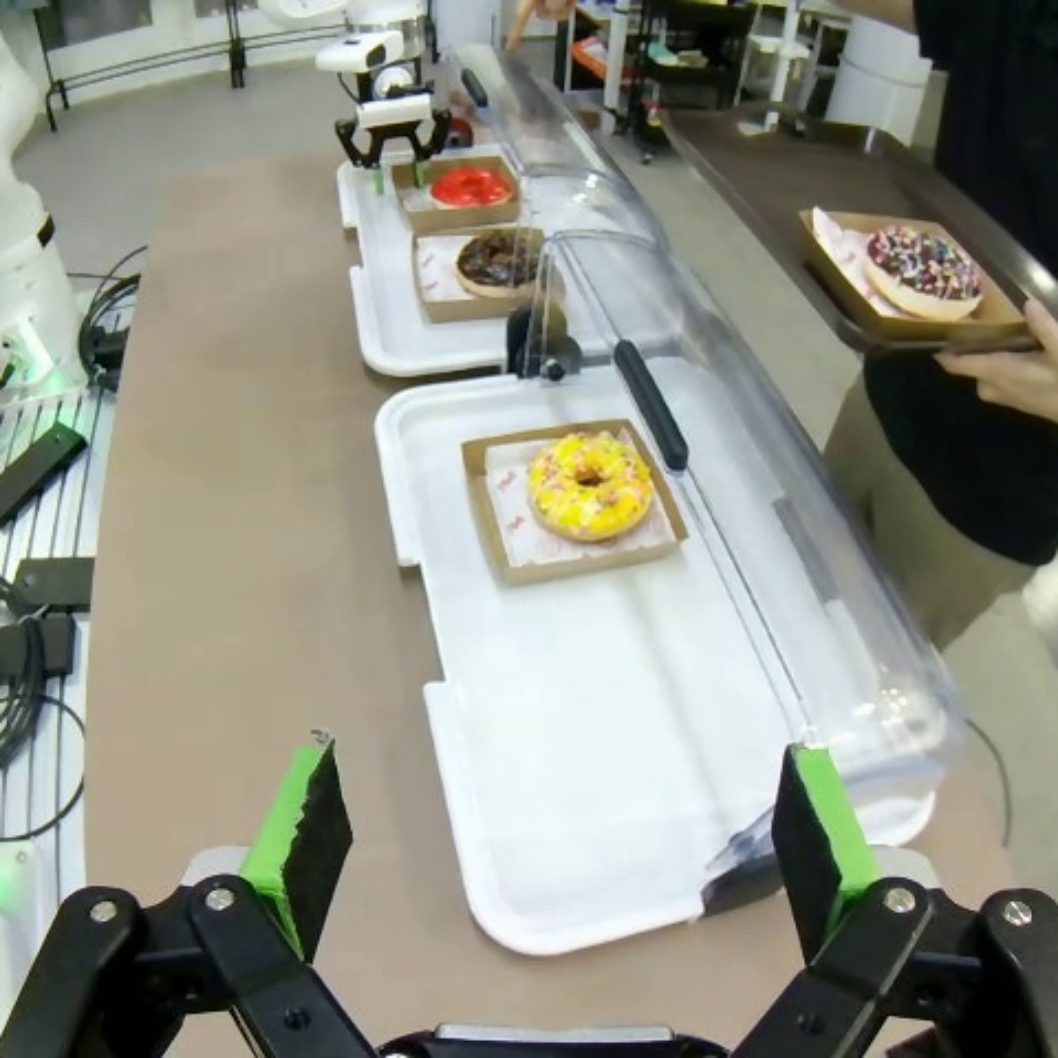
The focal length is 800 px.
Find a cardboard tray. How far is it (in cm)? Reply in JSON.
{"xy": [907, 329], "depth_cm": 44.6}
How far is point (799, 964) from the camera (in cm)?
41.8
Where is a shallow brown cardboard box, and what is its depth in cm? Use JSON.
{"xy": [461, 309], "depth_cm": 74.0}
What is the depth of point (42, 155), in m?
2.846
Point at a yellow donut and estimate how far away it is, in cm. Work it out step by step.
Pixel: (589, 483)
Opposite edges: (530, 487), (653, 487)
Apparent size = 653 - 530 = 123 px
Actual size: about 9.3 cm
Distance = focal length * actual size / apparent size = 800 * 9.3 / 123 = 60.5 cm
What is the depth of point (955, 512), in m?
0.749
